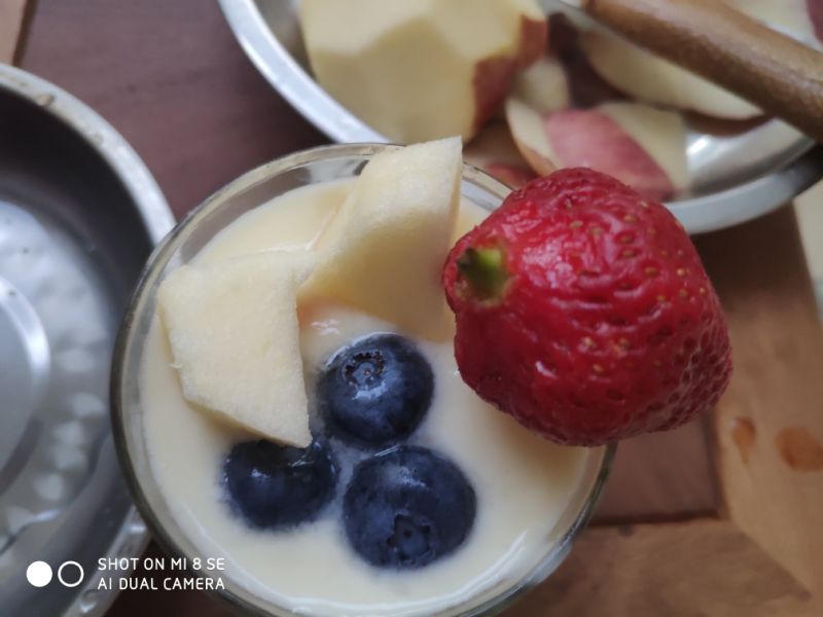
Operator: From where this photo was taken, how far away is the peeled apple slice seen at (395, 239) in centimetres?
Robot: 15.9 centimeters.
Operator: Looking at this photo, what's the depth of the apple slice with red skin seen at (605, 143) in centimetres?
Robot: 22.5 centimeters.
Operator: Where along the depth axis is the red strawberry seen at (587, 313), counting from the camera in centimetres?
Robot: 14.2 centimeters.
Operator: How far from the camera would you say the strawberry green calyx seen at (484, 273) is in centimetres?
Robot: 14.3 centimeters.
